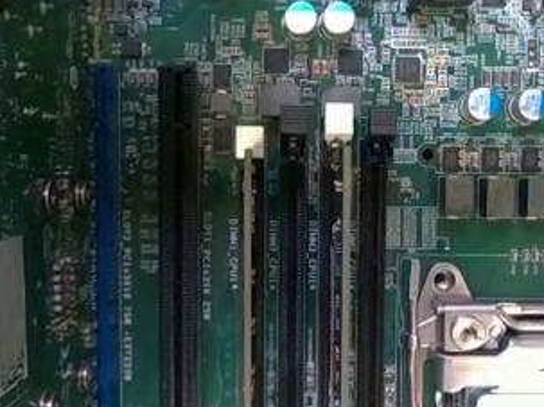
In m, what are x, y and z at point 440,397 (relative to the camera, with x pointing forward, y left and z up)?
(0.177, -0.043, -0.050)

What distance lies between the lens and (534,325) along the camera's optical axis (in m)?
0.178

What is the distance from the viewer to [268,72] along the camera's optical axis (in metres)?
0.180

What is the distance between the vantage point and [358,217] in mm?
179

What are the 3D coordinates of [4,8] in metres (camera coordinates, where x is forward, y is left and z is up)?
(0.118, 0.044, 0.032)

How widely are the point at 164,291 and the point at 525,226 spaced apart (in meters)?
0.094

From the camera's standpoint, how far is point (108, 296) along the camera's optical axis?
17.8cm

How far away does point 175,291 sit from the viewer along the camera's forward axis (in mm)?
180

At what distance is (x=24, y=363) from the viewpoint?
0.126 metres

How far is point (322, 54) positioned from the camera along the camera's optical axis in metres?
0.181

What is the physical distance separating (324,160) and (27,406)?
0.292 feet

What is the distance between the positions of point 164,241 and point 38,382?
5.6 centimetres

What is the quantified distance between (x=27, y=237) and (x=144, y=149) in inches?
2.28

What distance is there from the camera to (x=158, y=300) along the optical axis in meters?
0.181

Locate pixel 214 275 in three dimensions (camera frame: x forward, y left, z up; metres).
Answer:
(0.181, 0.015, -0.019)

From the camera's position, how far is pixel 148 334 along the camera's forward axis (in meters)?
0.181

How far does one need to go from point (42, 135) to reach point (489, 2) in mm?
115

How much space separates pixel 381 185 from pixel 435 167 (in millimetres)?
16
